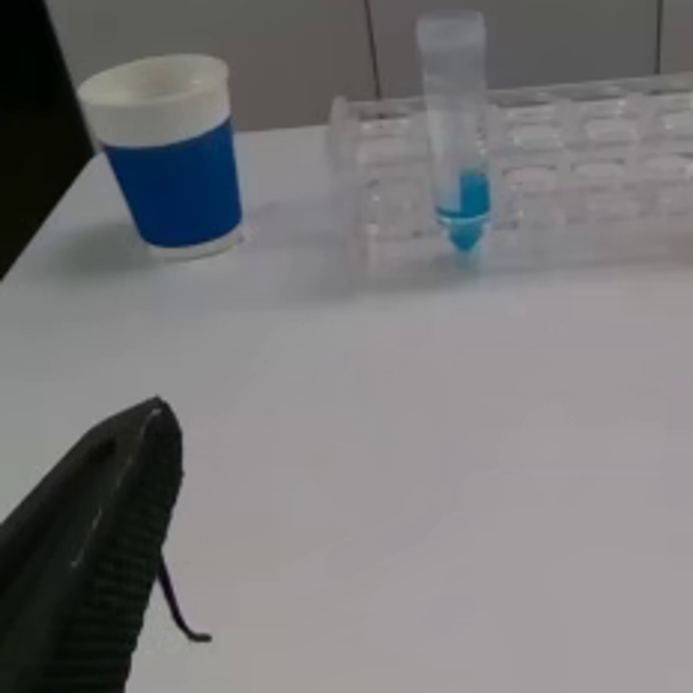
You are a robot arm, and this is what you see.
Q: If your gaze crosses the photo side to side and lands on the blue-banded paper cup later than the blue test tube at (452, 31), which edge is it heading toward, left or right?
A: Left.
Q: Consider two statements: the blue-banded paper cup is to the right of the blue test tube, and the blue-banded paper cup is to the left of the blue test tube. Which statement fails, the second claim or the first claim?
A: The first claim.
